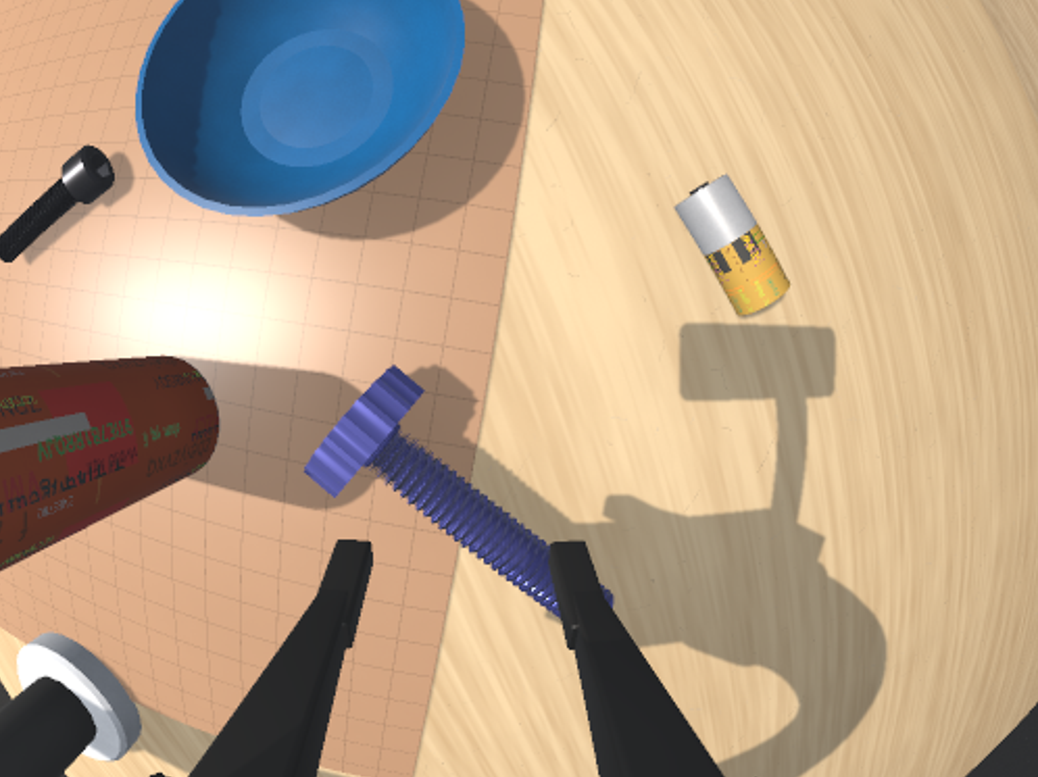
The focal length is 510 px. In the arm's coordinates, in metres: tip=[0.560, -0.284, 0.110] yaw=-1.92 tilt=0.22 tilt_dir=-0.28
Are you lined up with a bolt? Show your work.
Bolt: pixel (432, 486)
Spot straight below the gripper: (462, 526)
Gap right in the image ≈ -0.010 m
Gap up in the image ≈ 0.015 m
Image right, in the arm's axes = (cos(yaw), sin(yaw)) = (cos(-1.92), sin(-1.92)) = (-0.342, -0.940)
Image up, in the arm's axes = (-sin(yaw), cos(yaw)) = (0.940, -0.342)
Move = gap right × image right + gap up × image up = -0.010 × (-0.342, -0.940) + 0.015 × (0.940, -0.342) = (0.018, 0.004) m
Target = tip + move = (0.560, -0.284) + (0.018, 0.004) = (0.578, -0.280) m
Length of the move = √(0.018² + 0.004²) = 0.018 m
Lined up (within 0.02 m)? 0.018 < 0.02, so yes
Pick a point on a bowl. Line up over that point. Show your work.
Bowl: pixel (299, 69)
Spot straight below the gripper: (462, 526)
Gap right in the image ≈ -0.069 m
Gap up in the image ≈ 0.178 m
Image right, in the arm's axes = (cos(yaw), sin(yaw)) = (cos(-1.92), sin(-1.92)) = (-0.342, -0.940)
Image up, in the arm's axes = (-sin(yaw), cos(yaw)) = (0.940, -0.342)
Move = gap right × image right + gap up × image up = -0.069 × (-0.342, -0.940) + 0.178 × (0.940, -0.342) = (0.191, 0.004) m
Target = tip + move = (0.560, -0.284) + (0.191, 0.004) = (0.751, -0.280) m
Length of the move = √(0.191² + 0.004²) = 0.191 m
Lined up already (within 0.02 m)? 0.191 ≥ 0.02, so no
